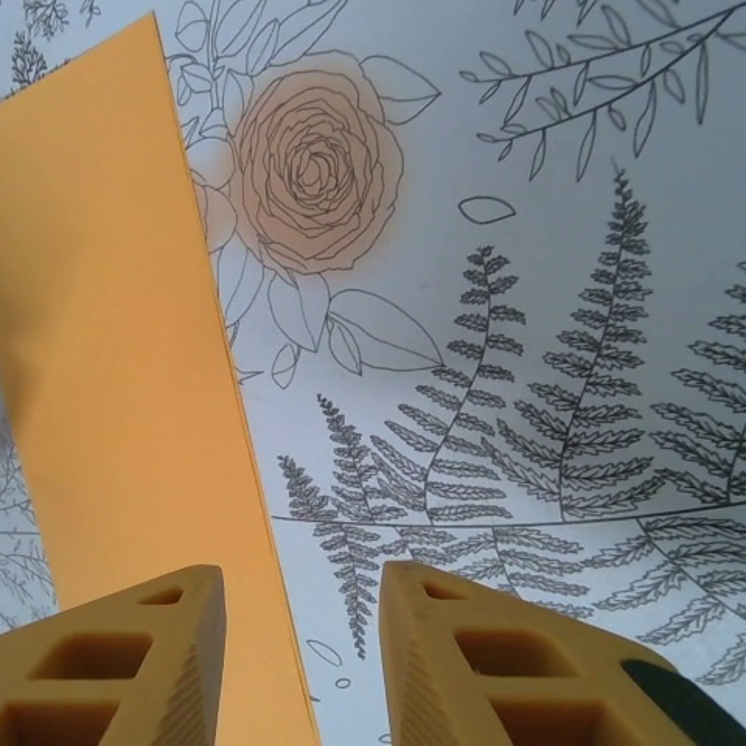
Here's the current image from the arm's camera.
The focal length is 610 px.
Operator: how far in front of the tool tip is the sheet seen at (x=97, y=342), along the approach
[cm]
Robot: 8.5
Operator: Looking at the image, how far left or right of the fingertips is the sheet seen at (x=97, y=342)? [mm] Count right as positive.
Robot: -56
